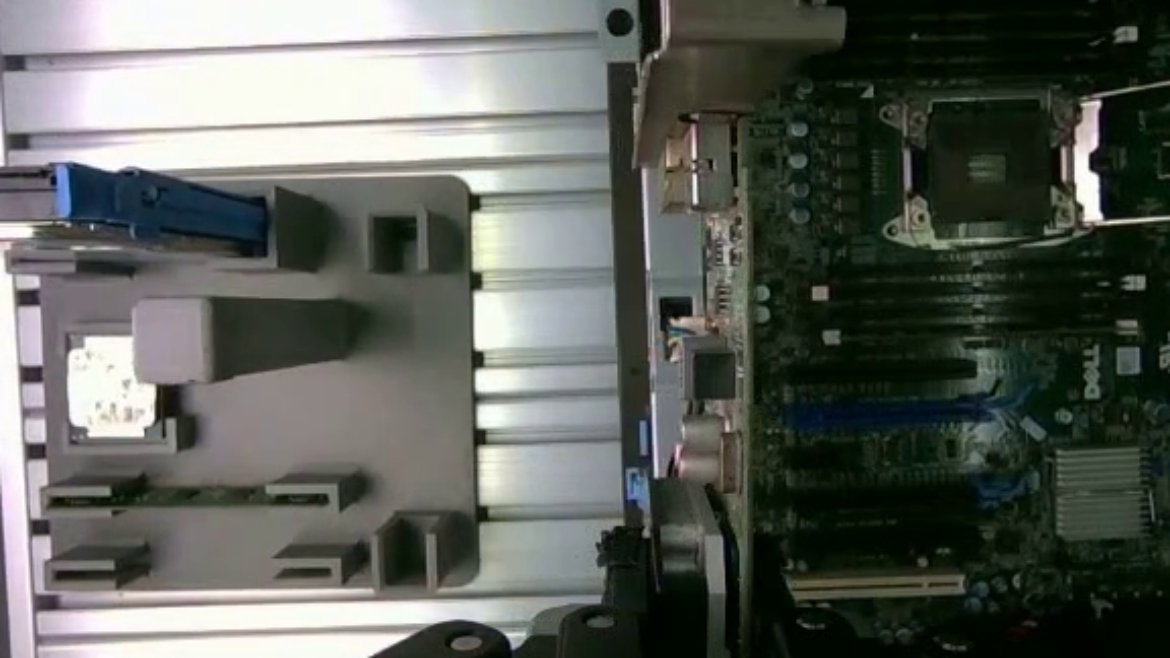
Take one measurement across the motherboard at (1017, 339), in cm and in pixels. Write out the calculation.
Actual size ≈ 25.8 cm
Edges: (983, 80), (1053, 604)
Size in pixels = sqrt((1053 - 983)^2 + (604 - 80)^2) = 529 px
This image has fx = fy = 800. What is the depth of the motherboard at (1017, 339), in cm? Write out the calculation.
Distance = focal length * actual size / size in pixels = 800 * 25.8 / 529 = 39.0 cm
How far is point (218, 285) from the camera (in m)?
0.400
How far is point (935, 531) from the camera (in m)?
0.388
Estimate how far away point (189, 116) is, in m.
0.404
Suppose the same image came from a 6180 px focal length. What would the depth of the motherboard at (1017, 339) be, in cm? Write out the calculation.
Distance = focal length * actual size / size in pixels = 6180 * 25.8 / 529 = 301.4 cm
